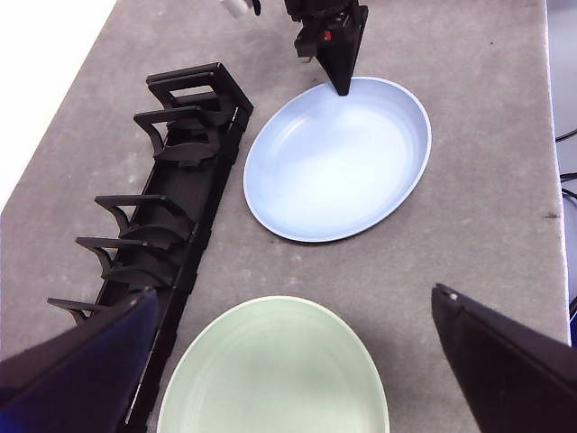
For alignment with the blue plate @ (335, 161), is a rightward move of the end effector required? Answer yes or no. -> yes
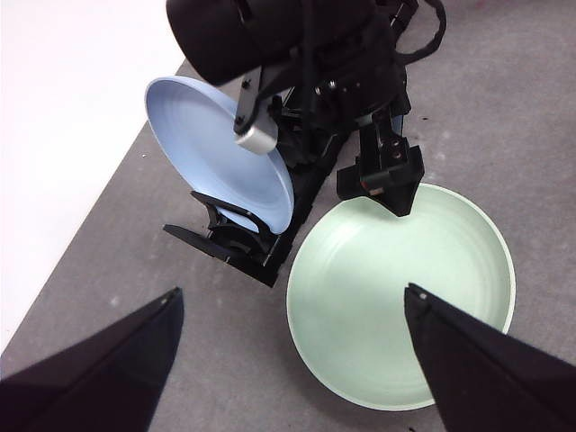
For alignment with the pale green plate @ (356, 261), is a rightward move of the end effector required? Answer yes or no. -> yes
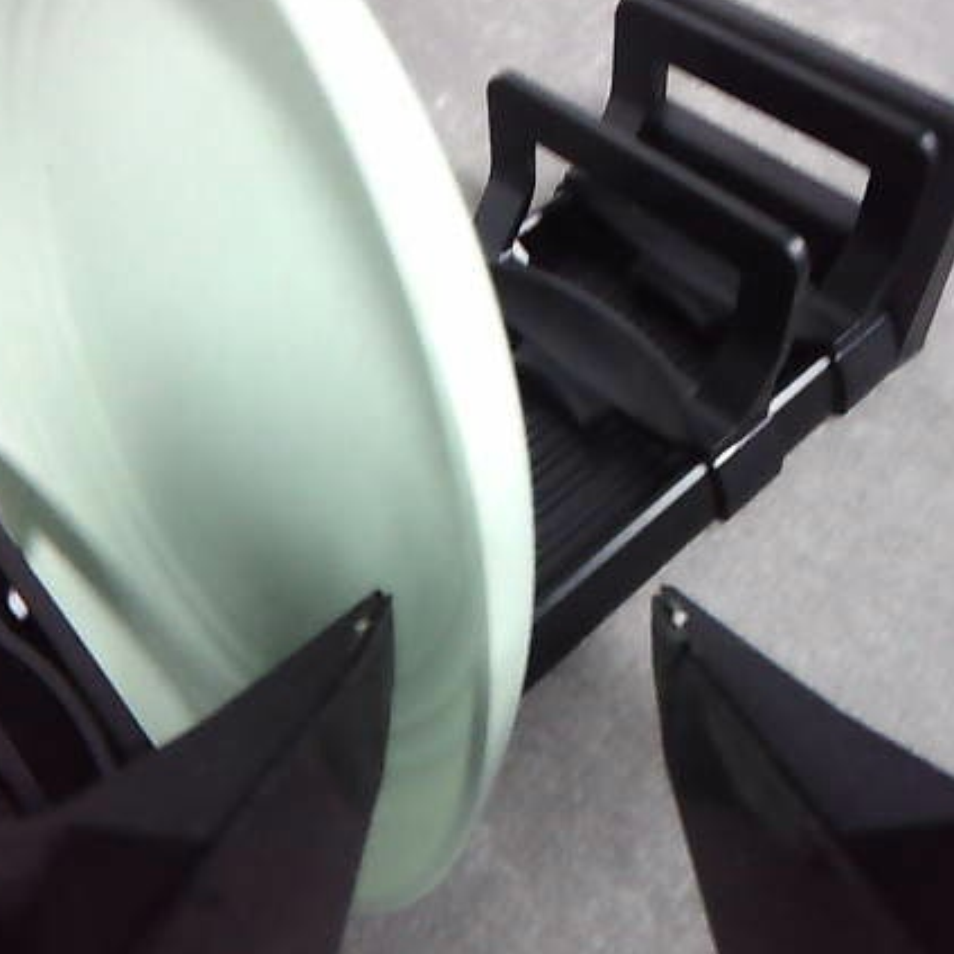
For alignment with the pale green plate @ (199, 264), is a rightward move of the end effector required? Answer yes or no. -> no
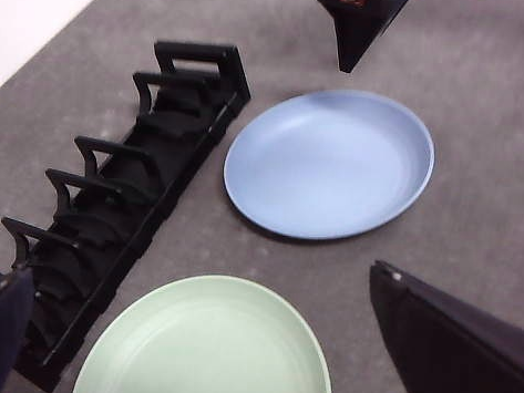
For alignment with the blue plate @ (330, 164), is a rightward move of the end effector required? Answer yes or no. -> yes
